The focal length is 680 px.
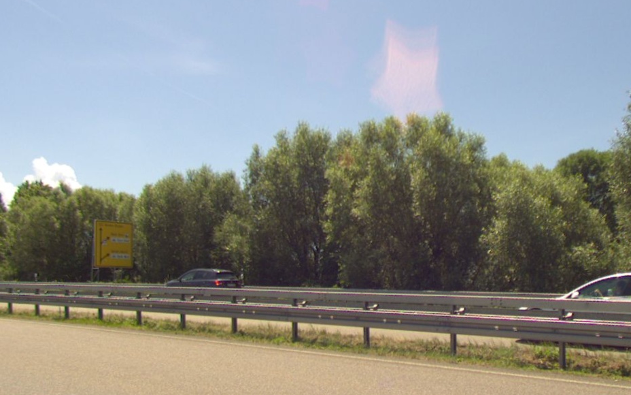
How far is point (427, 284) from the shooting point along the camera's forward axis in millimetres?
30918

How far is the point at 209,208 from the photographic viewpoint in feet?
165

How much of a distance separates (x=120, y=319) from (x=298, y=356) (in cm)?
1058

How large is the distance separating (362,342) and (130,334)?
591 centimetres

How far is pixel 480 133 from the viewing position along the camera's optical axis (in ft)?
112

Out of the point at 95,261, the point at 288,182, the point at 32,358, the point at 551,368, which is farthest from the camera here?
the point at 95,261

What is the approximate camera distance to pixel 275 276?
40.0m

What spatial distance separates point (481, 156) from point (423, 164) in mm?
3692

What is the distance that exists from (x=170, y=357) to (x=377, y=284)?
22.4m

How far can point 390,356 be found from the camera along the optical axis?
1143cm

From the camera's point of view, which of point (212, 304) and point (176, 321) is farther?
point (176, 321)

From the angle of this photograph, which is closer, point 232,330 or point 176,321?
point 232,330

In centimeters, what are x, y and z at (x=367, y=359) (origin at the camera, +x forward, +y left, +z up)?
(1106, -86, -260)

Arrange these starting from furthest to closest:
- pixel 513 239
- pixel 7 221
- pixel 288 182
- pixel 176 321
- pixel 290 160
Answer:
pixel 7 221 → pixel 290 160 → pixel 288 182 → pixel 513 239 → pixel 176 321

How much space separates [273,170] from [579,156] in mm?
19958

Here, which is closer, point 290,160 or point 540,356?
point 540,356

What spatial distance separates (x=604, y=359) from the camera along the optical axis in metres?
10.2

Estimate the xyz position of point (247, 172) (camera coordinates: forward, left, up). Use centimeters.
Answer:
(4393, 428, 148)

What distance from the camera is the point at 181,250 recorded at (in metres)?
52.1

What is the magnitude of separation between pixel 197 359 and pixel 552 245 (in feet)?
68.4

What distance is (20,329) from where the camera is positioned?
1759 centimetres

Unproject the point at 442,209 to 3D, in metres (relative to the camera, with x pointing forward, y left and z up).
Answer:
(30.59, -5.78, -0.53)

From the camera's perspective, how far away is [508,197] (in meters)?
29.1
